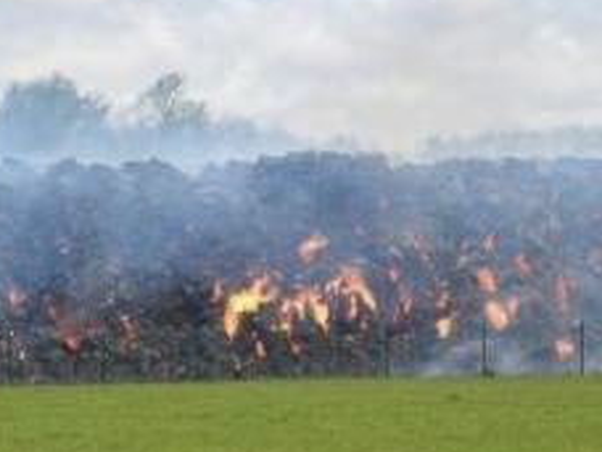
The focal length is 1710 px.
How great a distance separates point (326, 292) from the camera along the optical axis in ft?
213

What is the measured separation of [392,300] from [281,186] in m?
8.94

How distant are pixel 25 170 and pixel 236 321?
49.5ft

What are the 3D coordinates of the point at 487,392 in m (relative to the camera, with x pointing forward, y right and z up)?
(40.03, 4.29, -3.86)

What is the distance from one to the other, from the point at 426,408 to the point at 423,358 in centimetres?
2843

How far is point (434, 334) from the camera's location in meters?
63.7

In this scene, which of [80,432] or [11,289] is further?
[11,289]

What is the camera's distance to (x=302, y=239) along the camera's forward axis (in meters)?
67.9

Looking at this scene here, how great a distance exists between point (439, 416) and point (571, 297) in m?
37.5

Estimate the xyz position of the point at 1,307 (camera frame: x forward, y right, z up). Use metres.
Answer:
(61.41, -10.84, -2.96)

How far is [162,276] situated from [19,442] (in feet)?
128

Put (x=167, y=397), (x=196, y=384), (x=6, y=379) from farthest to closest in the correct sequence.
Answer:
(x=6, y=379) → (x=196, y=384) → (x=167, y=397)

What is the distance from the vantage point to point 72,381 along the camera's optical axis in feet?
189

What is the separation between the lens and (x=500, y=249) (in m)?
69.4

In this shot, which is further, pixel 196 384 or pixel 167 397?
pixel 196 384

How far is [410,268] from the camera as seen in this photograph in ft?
221

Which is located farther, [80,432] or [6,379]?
[6,379]

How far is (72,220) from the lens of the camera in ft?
222

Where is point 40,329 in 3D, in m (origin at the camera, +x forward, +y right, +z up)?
(60.67, -9.28, -3.68)

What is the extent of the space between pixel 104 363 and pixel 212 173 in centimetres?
1743

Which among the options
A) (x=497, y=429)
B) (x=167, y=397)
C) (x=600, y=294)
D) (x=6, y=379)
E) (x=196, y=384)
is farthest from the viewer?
(x=600, y=294)

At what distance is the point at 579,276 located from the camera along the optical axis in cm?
6900

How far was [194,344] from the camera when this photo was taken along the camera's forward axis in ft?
200
